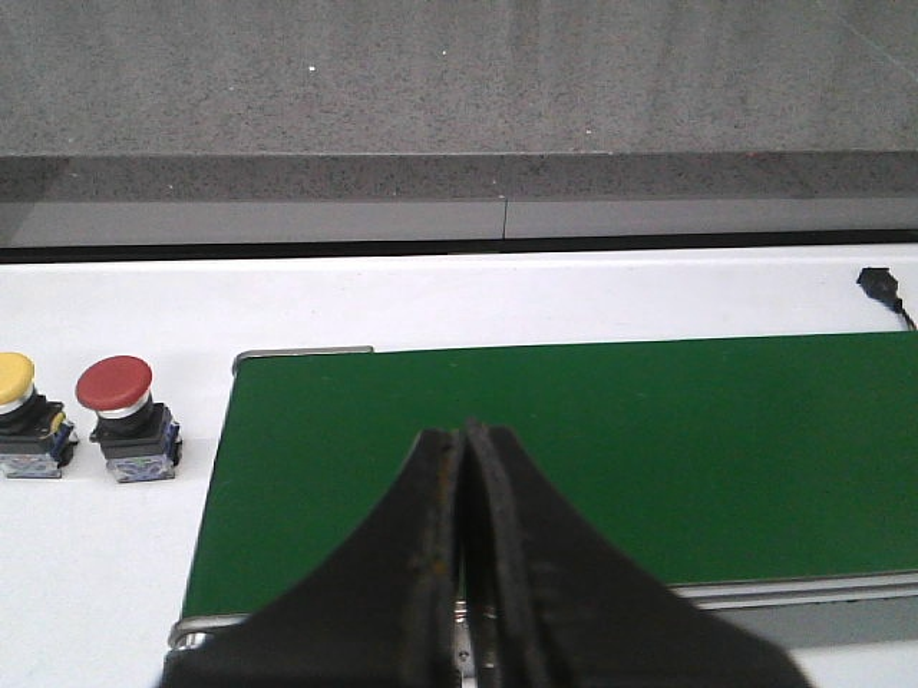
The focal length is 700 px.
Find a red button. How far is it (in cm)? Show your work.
Location: (119, 389)
Opposite edges: (78, 383), (151, 383)
Size in pixels = 151 - 78 = 73 px
Real size ≈ 3.8 cm
Distance = focal length × real size / size in pixels = 700 × 3.8 / 73 = 36.4 cm
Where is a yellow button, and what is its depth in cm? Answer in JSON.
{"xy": [16, 379], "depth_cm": 38.5}
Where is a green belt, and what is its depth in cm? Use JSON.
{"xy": [574, 459], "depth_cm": 35.5}
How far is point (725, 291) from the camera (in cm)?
56.1
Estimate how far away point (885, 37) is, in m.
0.716
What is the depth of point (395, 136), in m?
0.545
